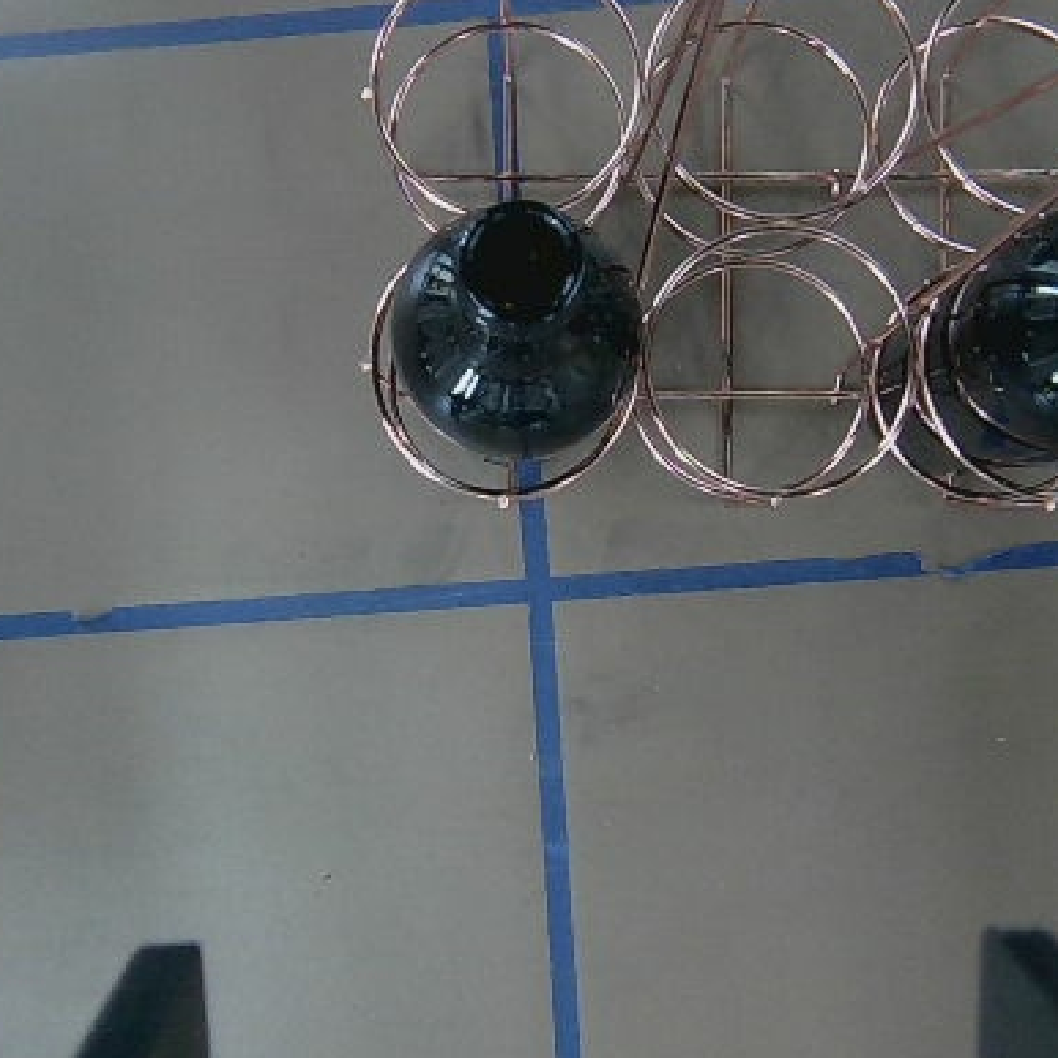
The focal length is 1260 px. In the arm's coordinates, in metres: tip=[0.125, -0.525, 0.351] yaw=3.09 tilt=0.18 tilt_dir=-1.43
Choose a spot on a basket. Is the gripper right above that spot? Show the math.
Basket: at (785, 170)
Where the gripper would land: (555, 713)
Offset right in the image ≈ 0.095 m
Offset up in the image ≈ 0.214 m
Image right, in the arm's axes = (cos(yaw), sin(yaw)) = (cos(3.09), sin(3.09)) = (-0.999, 0.052)
Image up, in the arm's axes = (-sin(yaw), cos(yaw)) = (-0.052, -0.999)
Move = offset right × image right + offset up × image up = 0.095 × (-0.999, 0.052) + 0.214 × (-0.052, -0.999) = (-0.106, -0.209) m
Target = tip + move = (0.125, -0.525) + (-0.106, -0.209) = (0.019, -0.734) m
Distance to move = √((-0.106)² + (-0.209)²) = 0.234 m
Lined up (within 0.02 m)? 0.234 ≥ 0.02, so no
